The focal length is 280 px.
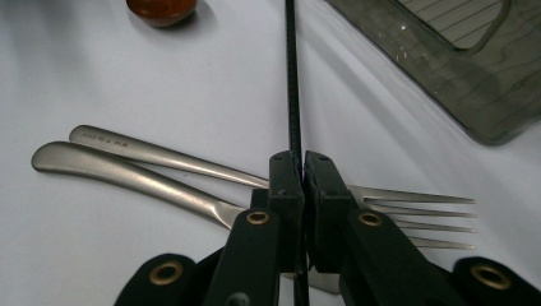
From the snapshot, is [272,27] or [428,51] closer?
[428,51]

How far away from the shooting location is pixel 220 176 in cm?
13.4

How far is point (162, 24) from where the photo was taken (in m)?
0.18

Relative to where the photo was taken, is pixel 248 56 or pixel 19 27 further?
pixel 19 27

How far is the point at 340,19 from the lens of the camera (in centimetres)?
17.7

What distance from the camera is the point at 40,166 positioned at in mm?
142

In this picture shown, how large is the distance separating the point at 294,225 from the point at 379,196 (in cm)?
6.3

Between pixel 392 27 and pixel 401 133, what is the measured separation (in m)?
0.06

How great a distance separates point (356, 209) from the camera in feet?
0.24

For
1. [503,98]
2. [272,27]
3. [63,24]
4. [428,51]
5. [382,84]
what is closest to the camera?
[503,98]

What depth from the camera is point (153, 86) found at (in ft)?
0.55

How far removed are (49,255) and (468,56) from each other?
20.4 centimetres

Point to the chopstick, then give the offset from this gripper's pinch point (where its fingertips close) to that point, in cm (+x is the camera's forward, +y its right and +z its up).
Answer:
(292, 77), offset (4.5, 0.4, 5.0)

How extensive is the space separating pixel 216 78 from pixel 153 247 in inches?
3.86

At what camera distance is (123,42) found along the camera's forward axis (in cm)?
18.6

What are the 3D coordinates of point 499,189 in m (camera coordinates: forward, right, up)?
(0.121, 0.101, -0.016)

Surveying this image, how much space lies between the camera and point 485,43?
0.11 m

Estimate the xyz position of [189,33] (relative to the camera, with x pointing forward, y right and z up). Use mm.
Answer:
(184, -54, 80)
